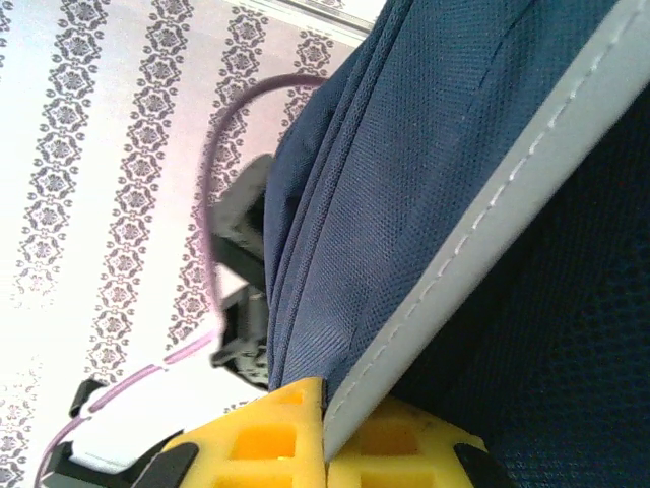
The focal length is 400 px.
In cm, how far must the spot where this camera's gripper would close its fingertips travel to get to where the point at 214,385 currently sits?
23.3

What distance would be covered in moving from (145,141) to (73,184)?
145mm

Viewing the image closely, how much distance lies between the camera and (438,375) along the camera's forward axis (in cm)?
8.2

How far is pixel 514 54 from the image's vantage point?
0.07 meters

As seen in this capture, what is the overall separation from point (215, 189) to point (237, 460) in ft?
2.45

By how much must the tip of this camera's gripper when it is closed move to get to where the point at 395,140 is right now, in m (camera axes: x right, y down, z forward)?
(0.017, -0.062, 0.007)

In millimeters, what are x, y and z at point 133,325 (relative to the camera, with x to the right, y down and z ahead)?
(-362, 146, 751)

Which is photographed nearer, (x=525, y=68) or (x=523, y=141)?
(x=523, y=141)

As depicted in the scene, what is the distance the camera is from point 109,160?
711 mm

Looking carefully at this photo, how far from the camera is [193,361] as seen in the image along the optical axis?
0.30 m

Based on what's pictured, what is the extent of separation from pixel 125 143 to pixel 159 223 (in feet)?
0.50

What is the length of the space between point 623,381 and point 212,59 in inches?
32.02

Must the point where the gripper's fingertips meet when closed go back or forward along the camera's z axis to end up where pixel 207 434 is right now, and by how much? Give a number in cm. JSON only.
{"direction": "back", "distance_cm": 2.6}

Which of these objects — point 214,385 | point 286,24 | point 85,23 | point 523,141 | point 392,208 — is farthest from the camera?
point 286,24

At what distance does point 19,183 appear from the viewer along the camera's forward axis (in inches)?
26.60

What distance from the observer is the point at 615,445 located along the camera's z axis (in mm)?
74

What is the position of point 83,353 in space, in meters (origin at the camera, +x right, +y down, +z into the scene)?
(-0.446, 0.194, 0.731)

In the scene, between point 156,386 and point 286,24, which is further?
point 286,24

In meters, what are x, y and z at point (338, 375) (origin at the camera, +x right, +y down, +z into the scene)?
(0.003, 0.028, 0.087)

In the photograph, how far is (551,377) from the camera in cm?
7.7

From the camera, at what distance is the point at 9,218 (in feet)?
2.22

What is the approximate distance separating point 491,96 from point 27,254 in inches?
32.48

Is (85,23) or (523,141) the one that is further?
(85,23)

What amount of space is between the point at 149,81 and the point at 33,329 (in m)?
0.49

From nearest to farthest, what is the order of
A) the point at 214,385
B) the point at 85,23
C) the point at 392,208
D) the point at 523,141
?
1. the point at 523,141
2. the point at 392,208
3. the point at 214,385
4. the point at 85,23

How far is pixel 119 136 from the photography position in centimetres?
71.2

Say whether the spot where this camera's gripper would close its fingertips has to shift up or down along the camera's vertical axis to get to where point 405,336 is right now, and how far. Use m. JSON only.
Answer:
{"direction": "up", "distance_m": 0.022}
